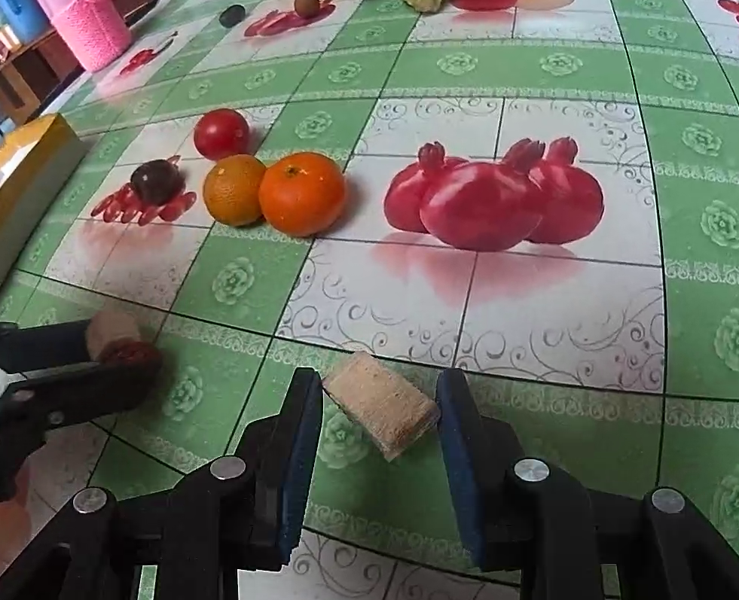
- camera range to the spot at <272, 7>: 0.369 m.
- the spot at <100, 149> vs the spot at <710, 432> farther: The spot at <100, 149>.
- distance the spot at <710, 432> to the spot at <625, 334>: 0.043 m.
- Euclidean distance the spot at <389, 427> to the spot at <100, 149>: 0.335 m.
